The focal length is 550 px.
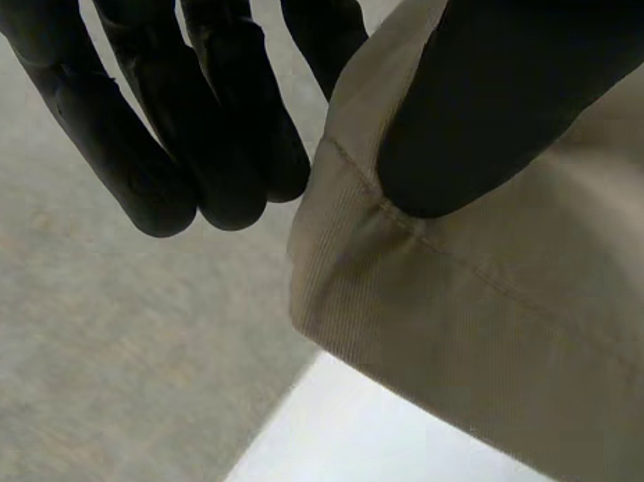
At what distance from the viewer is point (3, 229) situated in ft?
2.079

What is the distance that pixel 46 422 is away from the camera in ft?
2.201

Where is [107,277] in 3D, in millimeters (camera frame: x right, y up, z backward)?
(-274, -46, -684)

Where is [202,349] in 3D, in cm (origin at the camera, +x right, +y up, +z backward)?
(-16.4, -14.9, -74.2)

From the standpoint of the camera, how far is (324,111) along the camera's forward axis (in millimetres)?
782

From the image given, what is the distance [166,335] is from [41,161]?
271 mm

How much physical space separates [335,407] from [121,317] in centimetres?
30.1

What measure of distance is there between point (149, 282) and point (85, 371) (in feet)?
0.454

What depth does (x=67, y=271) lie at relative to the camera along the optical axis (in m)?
0.665

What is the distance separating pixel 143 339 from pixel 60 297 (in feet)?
0.386

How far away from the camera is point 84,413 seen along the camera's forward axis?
0.688m

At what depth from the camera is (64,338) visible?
2.201 ft

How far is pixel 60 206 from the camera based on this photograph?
2.150 feet

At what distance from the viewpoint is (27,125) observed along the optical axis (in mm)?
633
